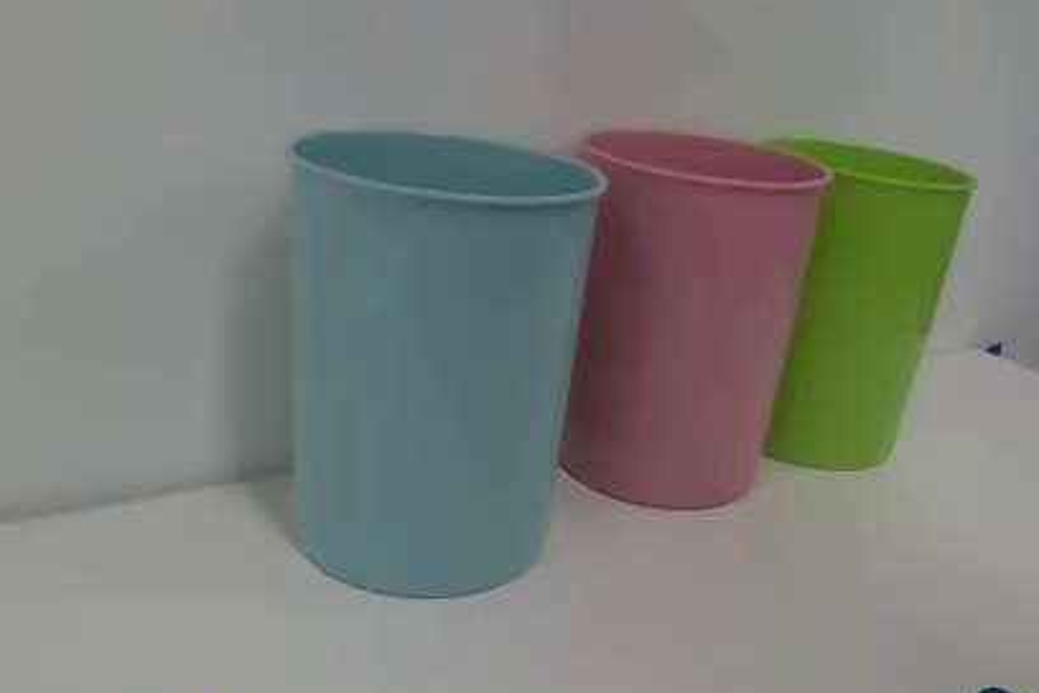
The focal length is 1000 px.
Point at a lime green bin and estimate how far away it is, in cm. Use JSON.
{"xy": [864, 301], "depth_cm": 70.3}
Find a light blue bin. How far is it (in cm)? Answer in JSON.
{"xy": [434, 360], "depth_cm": 48.5}
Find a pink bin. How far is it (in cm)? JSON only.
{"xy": [683, 317], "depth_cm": 61.6}
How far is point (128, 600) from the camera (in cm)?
51.2
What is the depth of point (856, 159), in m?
0.808
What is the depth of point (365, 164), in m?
0.563
